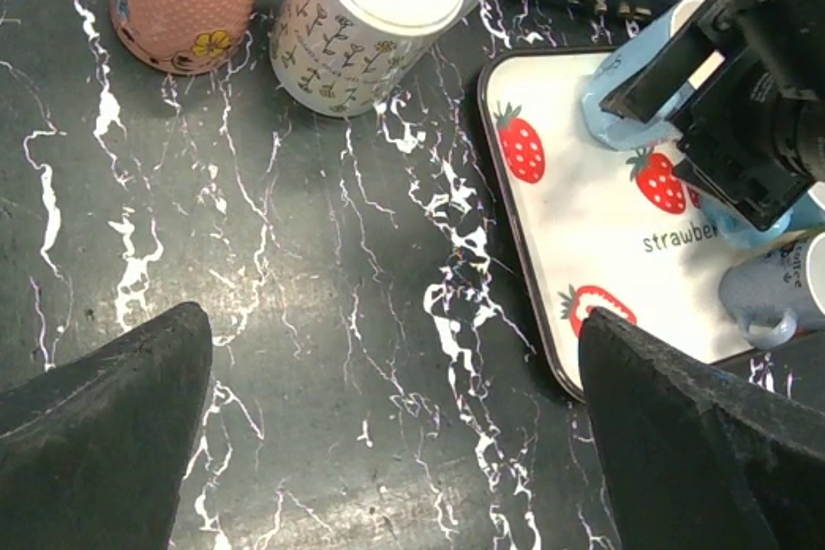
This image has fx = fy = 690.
**For the blue mug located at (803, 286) to stay on its side of the gripper but get farther away, must it move left or right in the camera's view?**
right

**After a horizontal flip (left swapped with right), which half of the image would the part of the strawberry tray located at (623, 253) be in, left or right?**
left

**In the camera image, which side of the blue mug, right or left, is the one farther from the gripper?**
right

